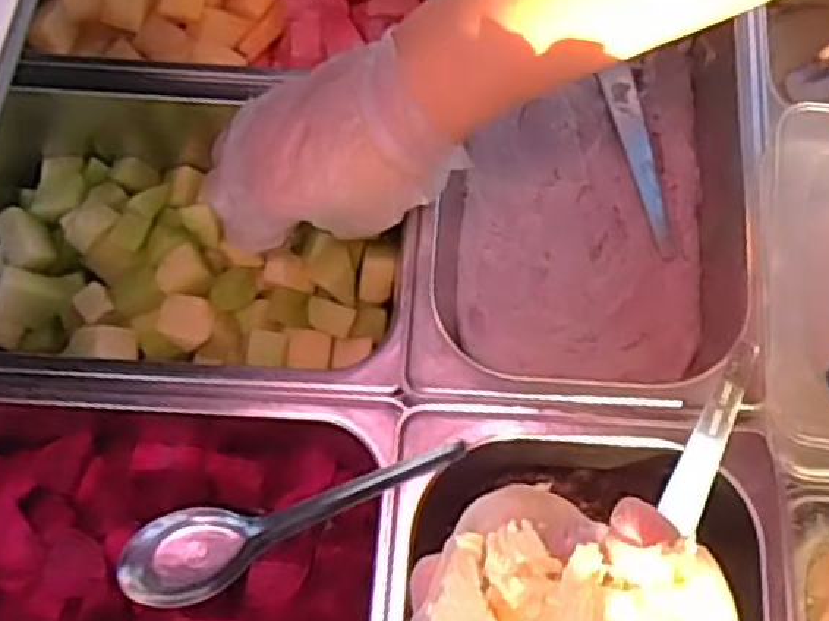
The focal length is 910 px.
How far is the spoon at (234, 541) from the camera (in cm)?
42.1
